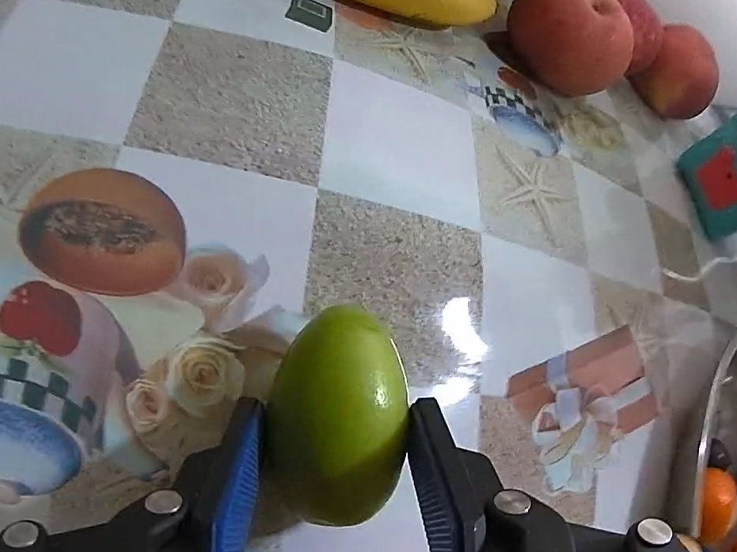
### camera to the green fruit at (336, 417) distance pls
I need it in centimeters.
Measured from the camera, the green fruit at (336, 417) is 10.1 centimeters away.

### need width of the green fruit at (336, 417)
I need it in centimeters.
The real-world width of the green fruit at (336, 417) is close to 3.3 centimeters.

